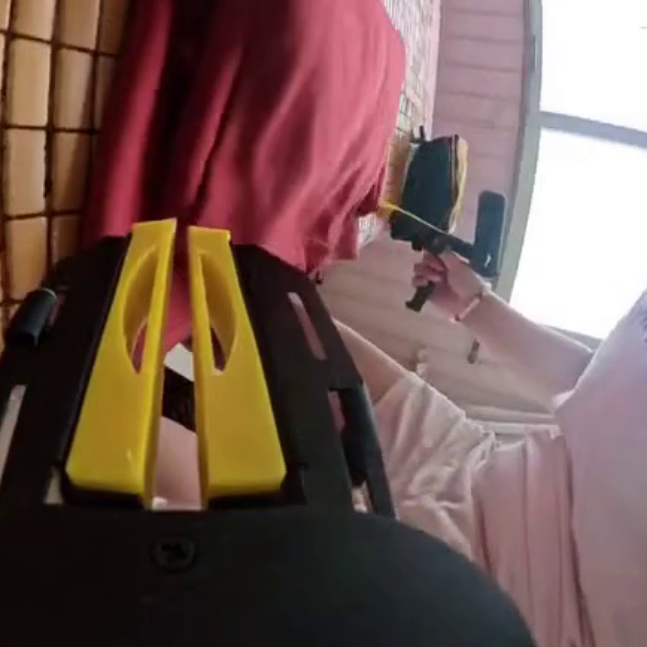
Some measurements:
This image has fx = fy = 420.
- Which is closer to the camera if you compare the spot at pixel x=145, y=194 and the spot at pixel x=263, y=225? Tell me briefly.
- The spot at pixel x=145, y=194 is nearer the lens.
- what is distance of the spot at pixel x=9, y=236 to the camera
Tell me briefly.
- Its depth is about 158 mm.
- How far back from the lens is the spot at pixel x=69, y=468? Tell me briefly.
- Around 59 mm.
